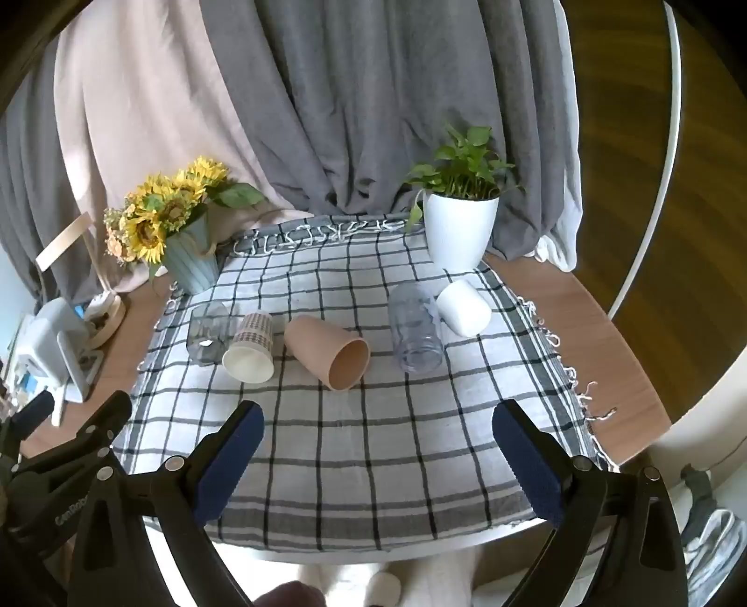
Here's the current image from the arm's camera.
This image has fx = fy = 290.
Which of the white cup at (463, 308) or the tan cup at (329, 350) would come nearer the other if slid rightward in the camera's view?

the tan cup

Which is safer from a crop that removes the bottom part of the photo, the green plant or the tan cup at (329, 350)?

the green plant

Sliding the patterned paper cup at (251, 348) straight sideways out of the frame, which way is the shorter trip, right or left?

left

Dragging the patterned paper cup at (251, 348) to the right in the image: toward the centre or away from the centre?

toward the centre

